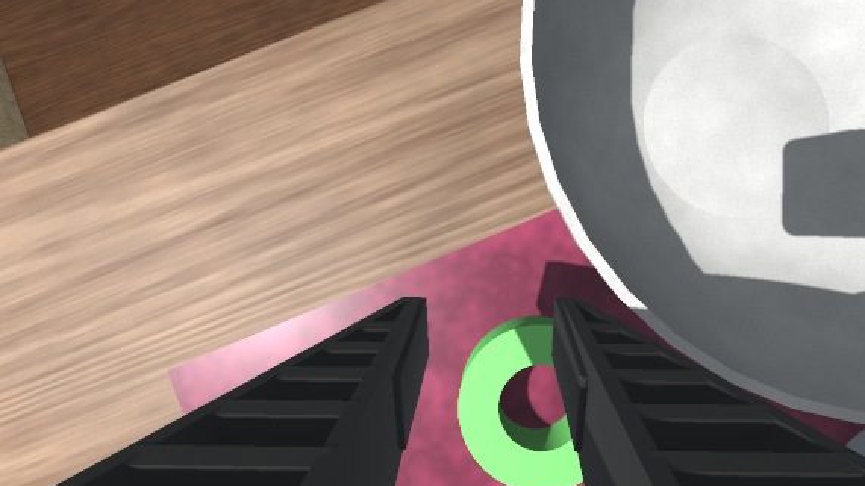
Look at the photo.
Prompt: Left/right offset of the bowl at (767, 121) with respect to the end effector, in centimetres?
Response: 11.6 centimetres right

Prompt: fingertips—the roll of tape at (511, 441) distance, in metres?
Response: 0.069 metres

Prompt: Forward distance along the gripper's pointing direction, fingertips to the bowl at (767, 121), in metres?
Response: 0.084 metres

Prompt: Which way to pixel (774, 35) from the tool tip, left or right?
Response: Right

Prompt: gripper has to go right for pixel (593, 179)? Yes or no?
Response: Yes

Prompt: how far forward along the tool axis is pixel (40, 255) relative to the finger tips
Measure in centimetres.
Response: 6.6 centimetres

